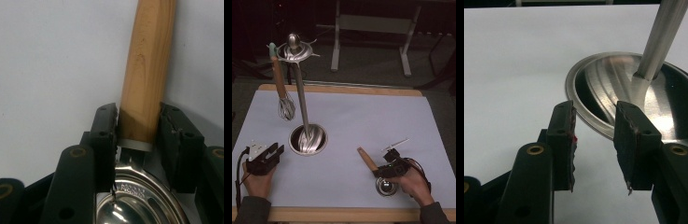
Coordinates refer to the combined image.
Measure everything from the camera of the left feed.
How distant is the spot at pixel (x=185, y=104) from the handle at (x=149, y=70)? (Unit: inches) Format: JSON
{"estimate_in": 1.3}
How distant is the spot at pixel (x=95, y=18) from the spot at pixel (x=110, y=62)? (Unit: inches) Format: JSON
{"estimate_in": 1.3}
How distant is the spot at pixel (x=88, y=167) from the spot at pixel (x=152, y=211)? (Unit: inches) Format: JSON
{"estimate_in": 1.7}
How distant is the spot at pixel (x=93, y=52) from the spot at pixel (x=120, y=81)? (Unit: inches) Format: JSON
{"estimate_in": 1.1}
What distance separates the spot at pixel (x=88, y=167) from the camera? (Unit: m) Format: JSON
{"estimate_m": 0.063}
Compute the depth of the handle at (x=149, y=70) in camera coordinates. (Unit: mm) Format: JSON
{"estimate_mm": 90}
